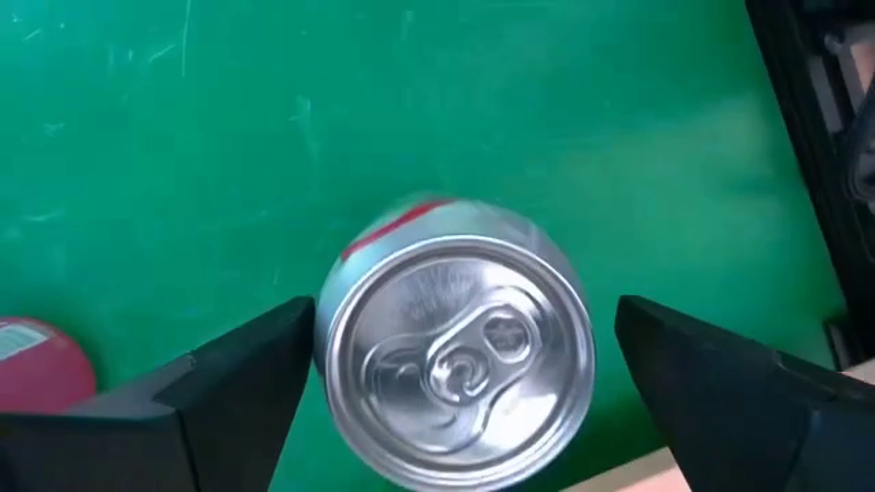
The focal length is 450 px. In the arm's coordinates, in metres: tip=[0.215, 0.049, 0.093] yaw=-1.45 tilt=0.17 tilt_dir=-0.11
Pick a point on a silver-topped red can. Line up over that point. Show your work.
Silver-topped red can: at (458, 358)
Spot straight below the gripper: (479, 322)
Offset right in the picture ≈ -0.006 m
Offset up in the picture ≈ -0.002 m
Picture right, in the arm's axes = (cos(yaw), sin(yaw)) = (cos(-1.45), sin(-1.45)) = (0.121, -0.993)
Picture up, in the arm's axes = (-sin(yaw), cos(yaw)) = (0.993, 0.121)
Move = offset right * picture right + offset up * picture up = -0.006 * (0.121, -0.993) + (-0.002) * (0.993, 0.121) = (-0.003, 0.006) m
New position = tip + move = (0.215, 0.049) + (-0.003, 0.006) = (0.212, 0.055) m
Distance to move = sqrt((-0.003)^2 + 0.006^2) = 0.007 m
Already lined up (within 0.02 m)? 0.007 < 0.02, so yes
